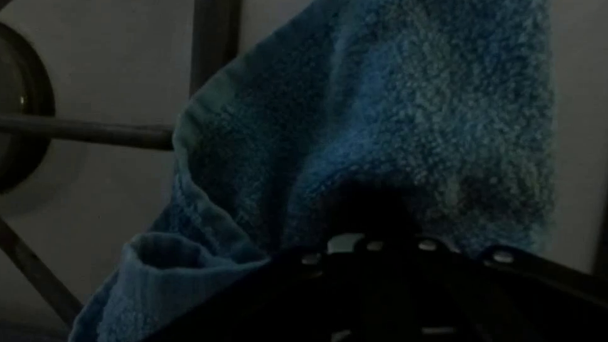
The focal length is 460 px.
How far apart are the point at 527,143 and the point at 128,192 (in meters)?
0.162

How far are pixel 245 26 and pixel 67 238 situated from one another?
0.129m

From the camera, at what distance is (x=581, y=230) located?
16.8cm

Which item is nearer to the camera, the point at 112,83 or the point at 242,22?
the point at 242,22

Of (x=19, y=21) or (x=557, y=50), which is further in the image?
(x=19, y=21)

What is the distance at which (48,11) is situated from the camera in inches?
7.99

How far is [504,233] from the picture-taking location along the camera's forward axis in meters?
0.140

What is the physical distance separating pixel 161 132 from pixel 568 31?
0.472 ft

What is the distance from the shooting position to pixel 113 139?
15.6cm

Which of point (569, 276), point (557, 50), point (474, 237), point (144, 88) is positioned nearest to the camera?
point (569, 276)

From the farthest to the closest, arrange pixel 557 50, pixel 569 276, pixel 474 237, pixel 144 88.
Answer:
pixel 144 88, pixel 557 50, pixel 474 237, pixel 569 276

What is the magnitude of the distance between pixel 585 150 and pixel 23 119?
7.81 inches

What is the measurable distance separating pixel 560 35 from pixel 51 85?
0.688 feet

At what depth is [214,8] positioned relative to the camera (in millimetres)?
178

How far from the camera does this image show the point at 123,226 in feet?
0.683

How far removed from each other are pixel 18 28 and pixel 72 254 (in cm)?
10.6

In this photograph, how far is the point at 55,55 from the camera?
0.673 ft

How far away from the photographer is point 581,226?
16.8 cm

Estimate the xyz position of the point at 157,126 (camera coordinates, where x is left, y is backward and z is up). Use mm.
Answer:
(65, -203, 20)

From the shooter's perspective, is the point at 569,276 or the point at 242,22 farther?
the point at 242,22

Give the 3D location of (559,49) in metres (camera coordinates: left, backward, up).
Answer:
(-0.089, -0.164, 0.043)

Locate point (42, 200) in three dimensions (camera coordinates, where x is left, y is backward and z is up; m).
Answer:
(0.122, -0.213, -0.014)

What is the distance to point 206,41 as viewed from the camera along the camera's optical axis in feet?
0.591
